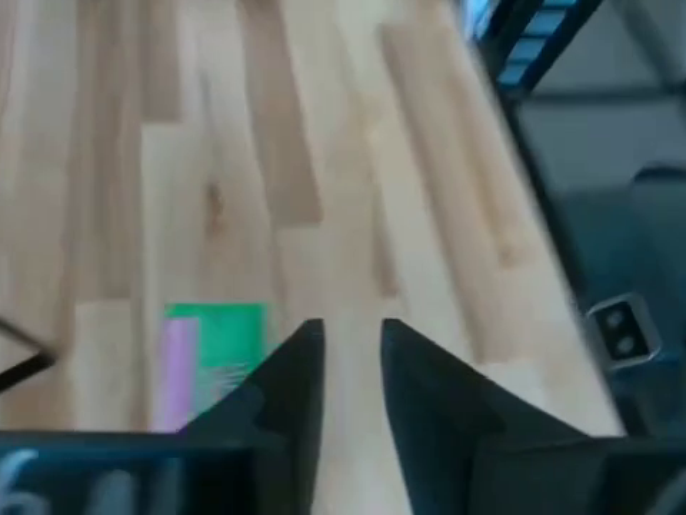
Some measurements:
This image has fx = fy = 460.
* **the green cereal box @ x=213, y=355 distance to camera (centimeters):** 29.8
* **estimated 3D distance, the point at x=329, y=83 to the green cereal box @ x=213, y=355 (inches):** 10.2
